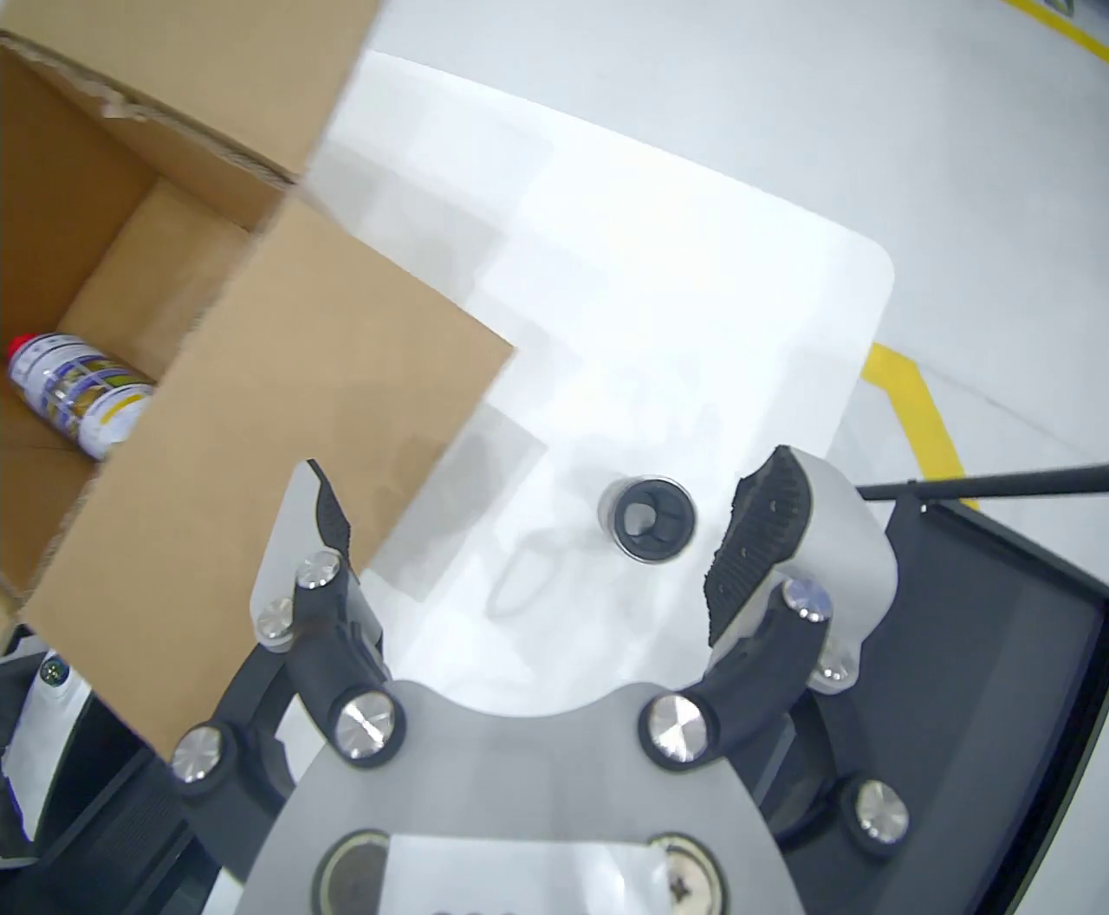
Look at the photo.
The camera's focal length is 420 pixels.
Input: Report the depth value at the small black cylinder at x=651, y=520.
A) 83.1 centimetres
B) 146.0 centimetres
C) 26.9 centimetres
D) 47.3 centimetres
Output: C
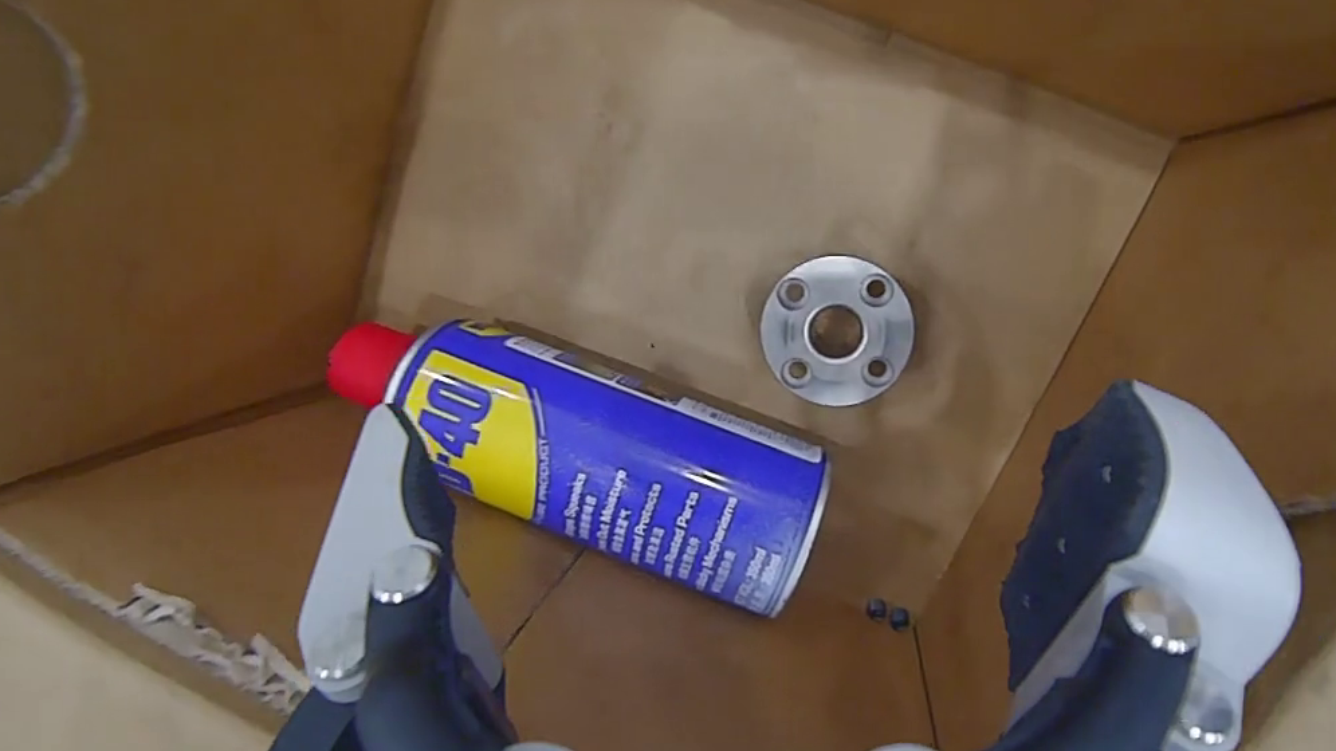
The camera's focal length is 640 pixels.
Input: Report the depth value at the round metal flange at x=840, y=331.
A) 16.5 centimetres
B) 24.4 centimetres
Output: B
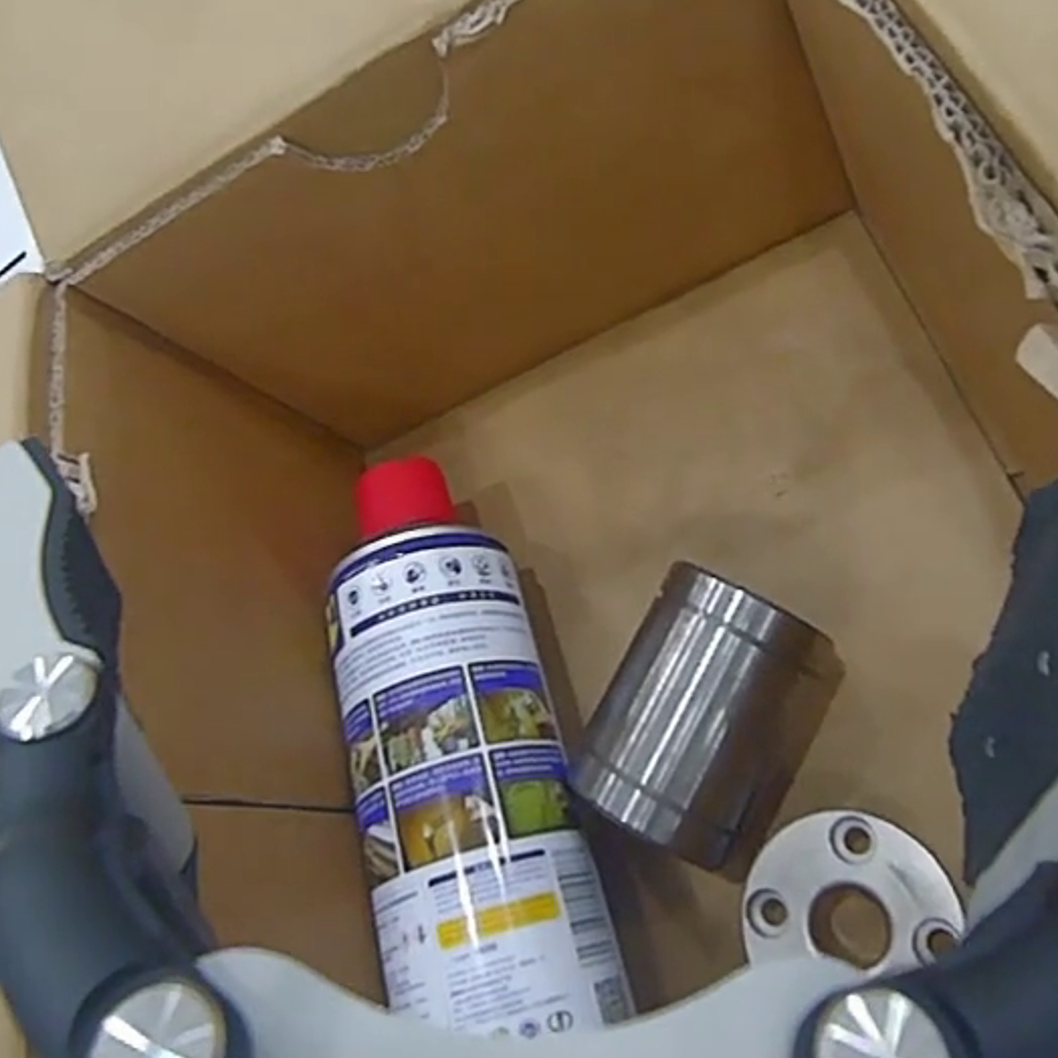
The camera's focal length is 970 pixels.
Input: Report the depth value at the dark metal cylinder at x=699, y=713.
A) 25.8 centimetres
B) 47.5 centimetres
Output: A
